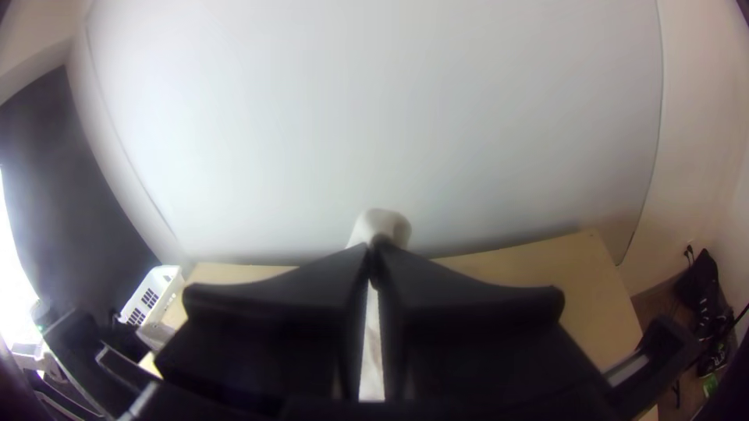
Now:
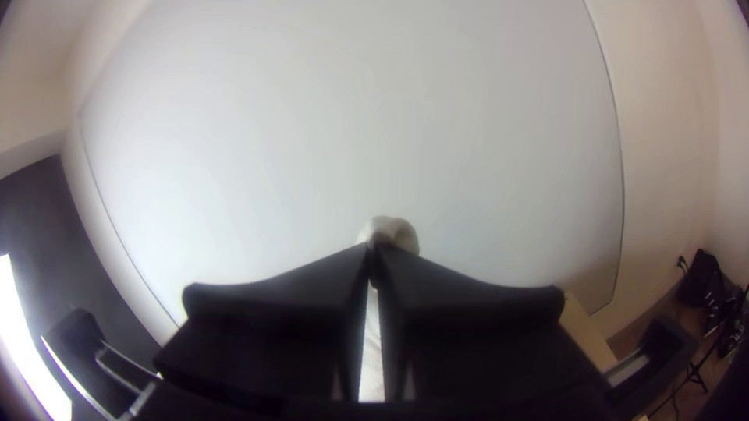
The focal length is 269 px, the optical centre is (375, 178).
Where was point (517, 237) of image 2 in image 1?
[549, 151]
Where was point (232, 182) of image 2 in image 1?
[238, 49]
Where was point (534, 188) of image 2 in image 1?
[573, 99]
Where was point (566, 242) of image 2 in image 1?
[595, 175]
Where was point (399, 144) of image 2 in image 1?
[432, 13]
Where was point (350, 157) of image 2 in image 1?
[375, 20]
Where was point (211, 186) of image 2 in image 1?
[215, 56]
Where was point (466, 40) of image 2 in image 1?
out of view
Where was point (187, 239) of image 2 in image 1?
[183, 121]
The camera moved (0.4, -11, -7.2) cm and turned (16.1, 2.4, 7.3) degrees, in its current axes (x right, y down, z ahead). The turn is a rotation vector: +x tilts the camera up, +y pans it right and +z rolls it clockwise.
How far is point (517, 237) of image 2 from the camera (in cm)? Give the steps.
Same point in image 1: (549, 151)
Lens distortion: too large to triangulate
Estimated depth ≈ 59.0 cm
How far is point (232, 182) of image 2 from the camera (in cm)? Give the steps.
Same point in image 1: (238, 49)
Lens distortion: too large to triangulate
Estimated depth ≈ 60.0 cm
